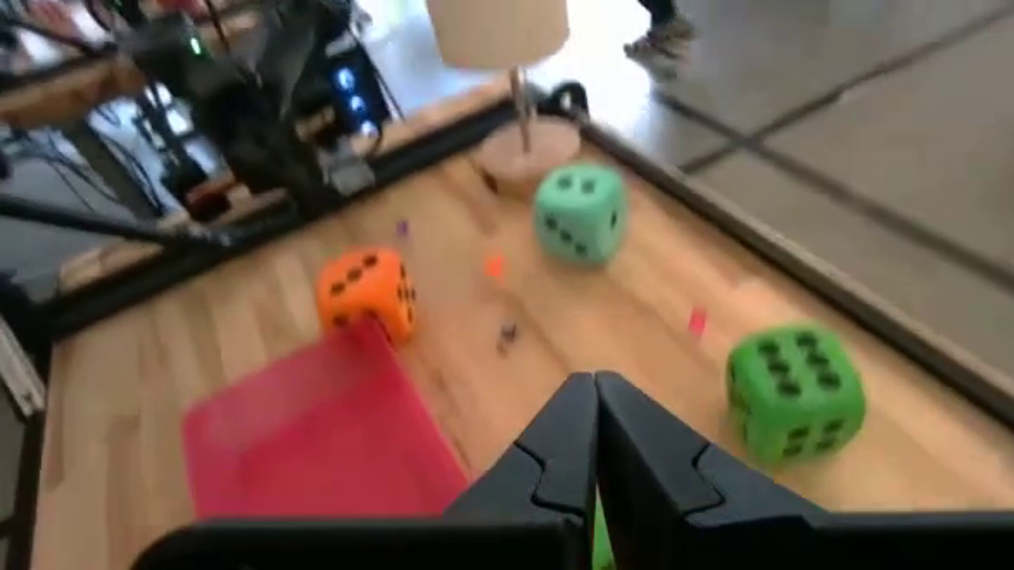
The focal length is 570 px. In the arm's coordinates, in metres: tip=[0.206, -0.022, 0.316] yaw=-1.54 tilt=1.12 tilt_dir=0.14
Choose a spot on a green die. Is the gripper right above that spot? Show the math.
Green die: at (792, 379)
Going straight down, the gripper lands: below the image
Offset right in the image ≈ 0.108 m
Offset up in the image ≈ 0.173 m
Image right, in the arm's axes = (cos(yaw), sin(yaw)) = (cos(-1.54), sin(-1.54)) = (0.031, -1.000)
Image up, in the arm's axes = (-sin(yaw), cos(yaw)) = (1.000, 0.031)
Move = offset right * image right + offset up * image up = 0.108 * (0.031, -1.000) + 0.173 * (1.000, 0.031) = (0.176, -0.103) m
Target = tip + move = (0.206, -0.022) + (0.176, -0.103) = (0.382, -0.125) m
Length of the move = sqrt(0.176^2 + (-0.103)^2) = 0.204 m
Lined up (within 0.02 m)? 0.204 >= 0.02, so no
